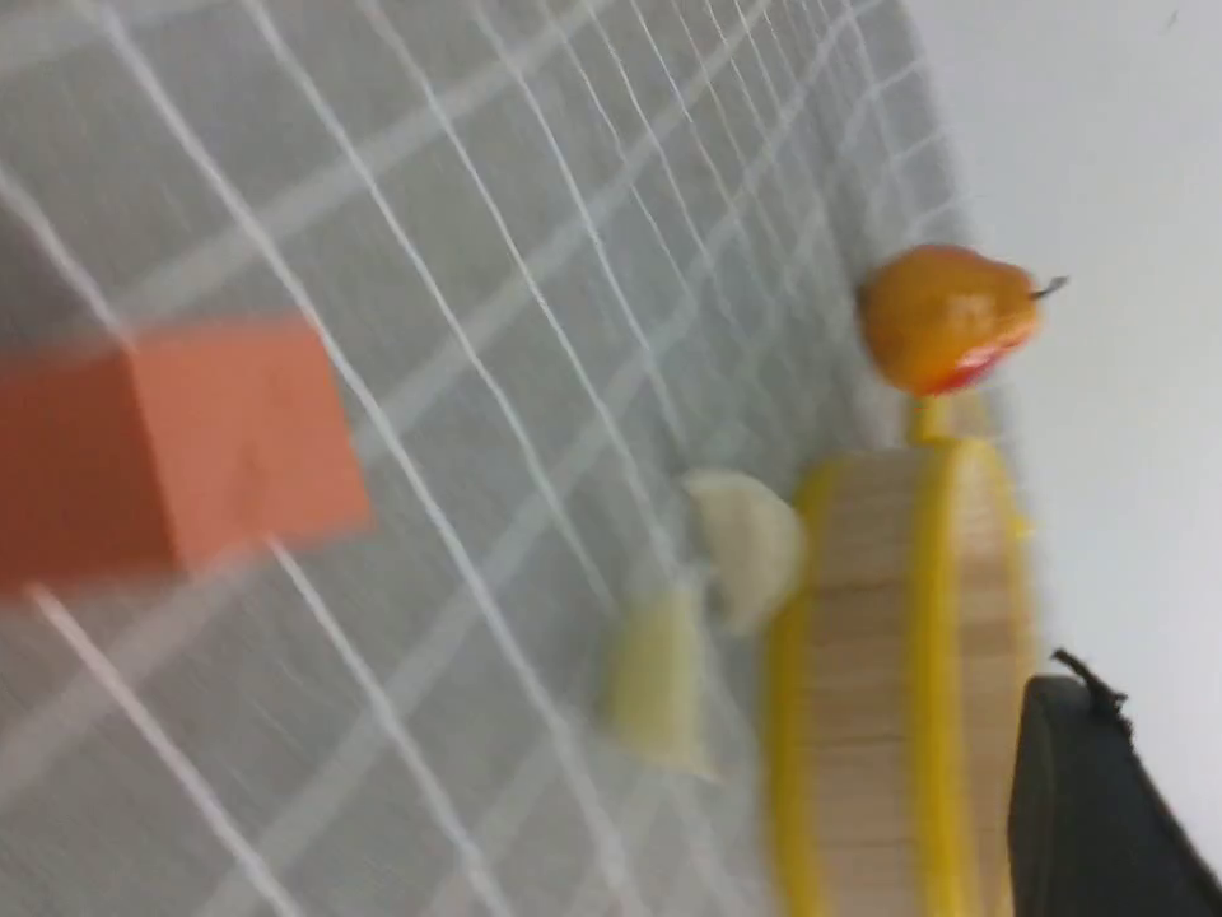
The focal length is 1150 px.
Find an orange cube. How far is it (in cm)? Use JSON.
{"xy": [145, 446], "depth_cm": 14.1}
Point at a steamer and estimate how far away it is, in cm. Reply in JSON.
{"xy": [890, 664], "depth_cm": 38.7}
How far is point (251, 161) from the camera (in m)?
0.22
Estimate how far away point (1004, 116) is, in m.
0.76
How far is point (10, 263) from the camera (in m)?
0.17
